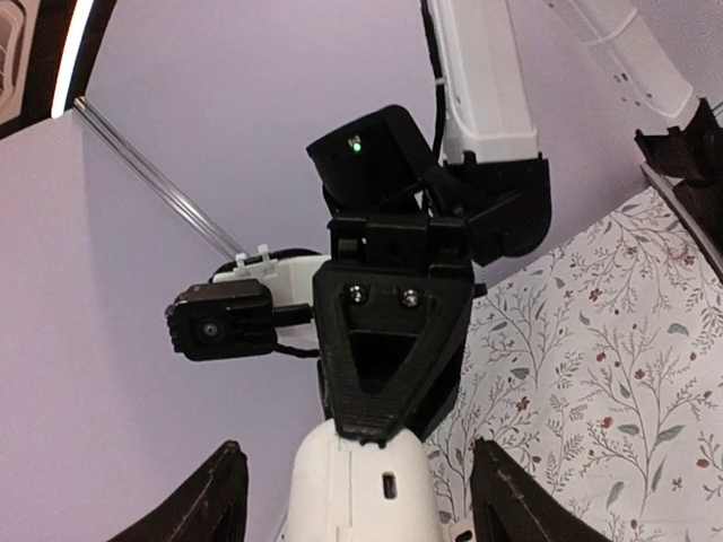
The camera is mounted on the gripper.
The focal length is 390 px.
distance from camera to the surface at (389, 456) (centimeters) = 9.6
farther from lens, the surface at (620, 154) or the surface at (73, 216) = surface at (73, 216)
distance from camera to the surface at (373, 33) (centimeters) = 50.5
the surface at (220, 178) camera distance (centimeters) = 75.6
